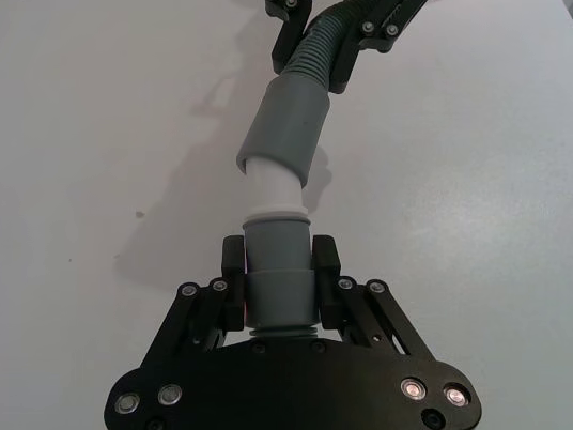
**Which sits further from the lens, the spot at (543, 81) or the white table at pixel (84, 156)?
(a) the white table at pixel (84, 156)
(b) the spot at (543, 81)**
(b)

